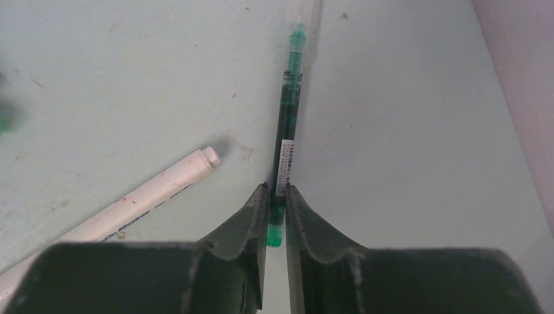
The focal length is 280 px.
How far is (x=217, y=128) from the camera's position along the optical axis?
140mm

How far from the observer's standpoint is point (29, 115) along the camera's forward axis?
4.52 inches

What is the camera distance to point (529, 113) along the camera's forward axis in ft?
0.652

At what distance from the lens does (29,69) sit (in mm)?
112

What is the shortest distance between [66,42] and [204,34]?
0.056 meters

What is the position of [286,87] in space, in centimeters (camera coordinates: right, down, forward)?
(0.4, -3.5, 14.2)

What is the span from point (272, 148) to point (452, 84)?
0.129 meters

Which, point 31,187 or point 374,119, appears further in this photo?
point 374,119

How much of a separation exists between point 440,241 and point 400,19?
15.3 cm

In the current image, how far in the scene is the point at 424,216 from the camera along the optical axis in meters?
0.193

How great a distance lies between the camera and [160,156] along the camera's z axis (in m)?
0.133

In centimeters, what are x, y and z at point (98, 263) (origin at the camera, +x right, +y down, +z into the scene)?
(-2.1, 1.2, 3.2)

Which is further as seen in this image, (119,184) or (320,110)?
(320,110)

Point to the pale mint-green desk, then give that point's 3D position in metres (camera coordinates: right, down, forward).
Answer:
[130, 72], at (-0.066, -0.037, 0.124)

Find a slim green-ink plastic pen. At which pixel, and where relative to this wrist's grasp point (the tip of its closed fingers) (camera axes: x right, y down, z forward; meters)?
[291,99], offset (0.008, -0.046, -0.007)

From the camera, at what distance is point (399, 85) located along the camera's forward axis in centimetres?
17.0

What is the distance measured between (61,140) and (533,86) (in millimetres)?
274

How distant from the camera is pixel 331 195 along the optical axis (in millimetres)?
167

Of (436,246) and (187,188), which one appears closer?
(187,188)
